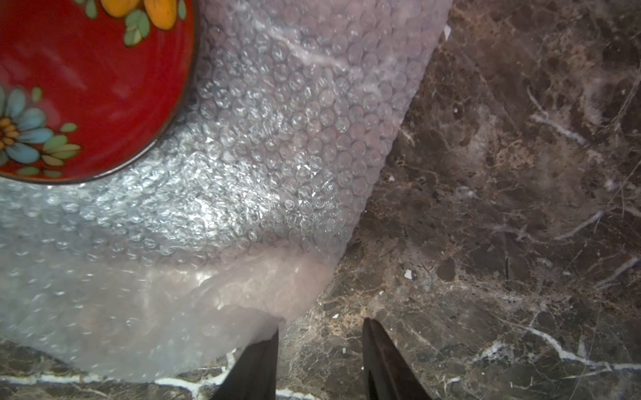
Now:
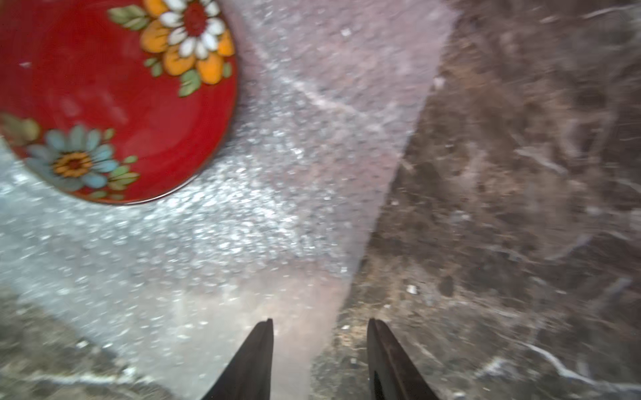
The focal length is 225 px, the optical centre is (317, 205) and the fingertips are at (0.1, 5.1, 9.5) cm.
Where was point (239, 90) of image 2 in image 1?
[201, 37]
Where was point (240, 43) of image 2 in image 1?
out of view
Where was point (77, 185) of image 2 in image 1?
[4, 160]
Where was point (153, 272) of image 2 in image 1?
[113, 261]
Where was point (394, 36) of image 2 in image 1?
out of view
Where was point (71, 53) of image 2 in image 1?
out of view
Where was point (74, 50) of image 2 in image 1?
out of view
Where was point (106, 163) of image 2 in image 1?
[37, 132]
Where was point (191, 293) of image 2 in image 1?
[160, 283]
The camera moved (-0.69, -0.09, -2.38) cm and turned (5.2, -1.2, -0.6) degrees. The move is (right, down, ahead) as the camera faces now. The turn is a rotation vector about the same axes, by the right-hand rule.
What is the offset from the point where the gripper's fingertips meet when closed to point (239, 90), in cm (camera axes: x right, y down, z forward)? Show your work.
Match in image 1: (201, 37)
Lens distortion: small
Without the rotation = (201, 37) rotated by (-5.2, 1.2, 0.6) degrees = (215, 67)
Disparity in x = 215 - 239 = -24 px
Pixels from centre = 215 - 317 = -102 px
Depth = (focal length * move right - pixels from centre * move ahead) / disparity = (225 * (-0.69) - (-102) * (-2.38)) / (-24) = (-155.25 - 242.76) / (-24) = -398.01 / (-24) = 16.6 cm
Right of the camera ≈ -5.7 cm
Down from the camera ≈ -7.9 cm
From the fingertips = (right, down, depth) - fingertips = (-5.7, -7.9, 16.6) - (0.1, 5.1, 9.5) = (-5.8, -13.0, 7.1) cm
Between the fingers? no
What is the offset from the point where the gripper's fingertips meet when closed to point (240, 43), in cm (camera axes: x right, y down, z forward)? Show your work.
Match in image 1: out of view, so can't triangulate
Depth ≈ 16.8 cm
Right of the camera ≈ -5.8 cm
Down from the camera ≈ -11.3 cm
From the fingertips = (right, down, depth) - fingertips = (-5.8, -11.3, 16.8) - (0.1, 5.1, 9.5) = (-5.9, -16.4, 7.3) cm
Between the fingers? no
